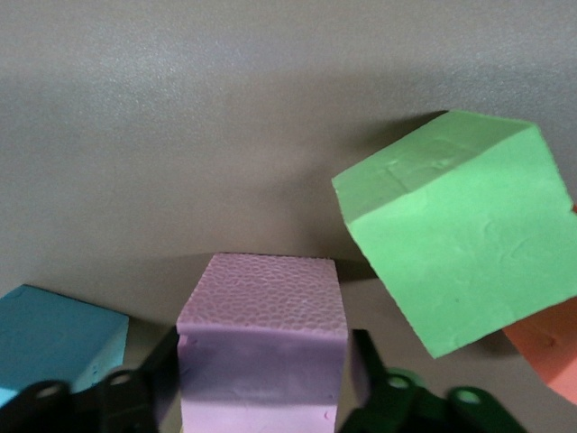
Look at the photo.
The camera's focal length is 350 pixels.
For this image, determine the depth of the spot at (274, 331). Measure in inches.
Approx. 4.7 inches
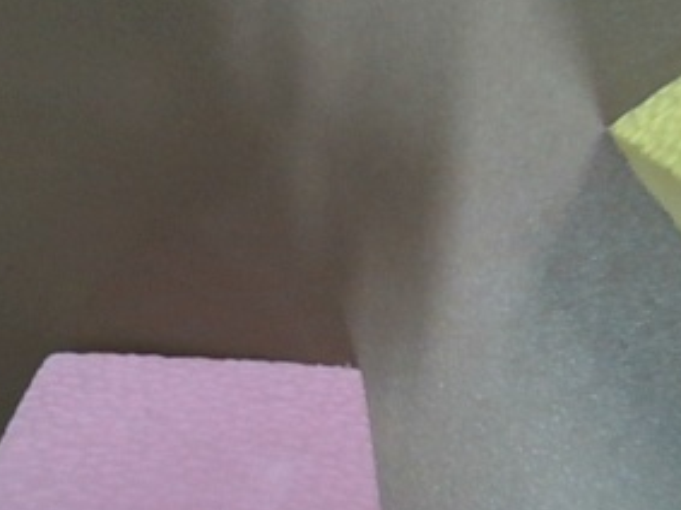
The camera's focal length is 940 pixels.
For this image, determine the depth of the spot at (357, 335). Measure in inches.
Approx. 6.9 inches
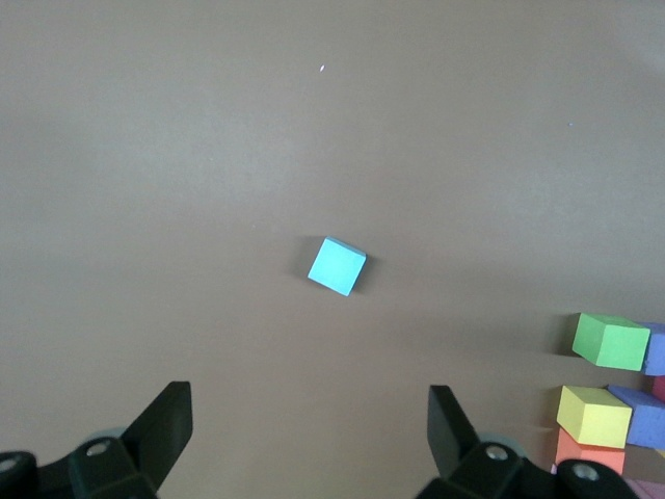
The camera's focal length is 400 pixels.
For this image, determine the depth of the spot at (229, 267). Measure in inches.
Approx. 24.0 inches
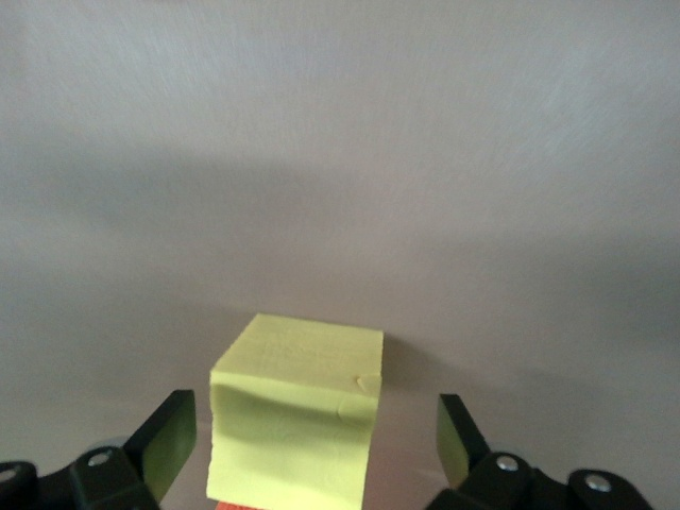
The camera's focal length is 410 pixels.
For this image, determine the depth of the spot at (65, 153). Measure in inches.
Approx. 7.8 inches
